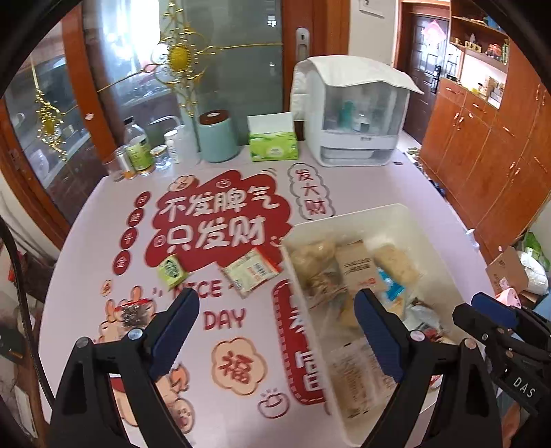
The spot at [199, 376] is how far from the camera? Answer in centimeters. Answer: 25.0 cm
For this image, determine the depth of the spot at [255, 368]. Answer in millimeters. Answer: 261 mm
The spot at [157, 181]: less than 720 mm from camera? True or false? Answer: True
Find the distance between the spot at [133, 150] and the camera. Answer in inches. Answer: 19.5 in
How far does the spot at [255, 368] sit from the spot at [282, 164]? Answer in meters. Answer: 0.484 m
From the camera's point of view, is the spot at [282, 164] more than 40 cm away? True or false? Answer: True
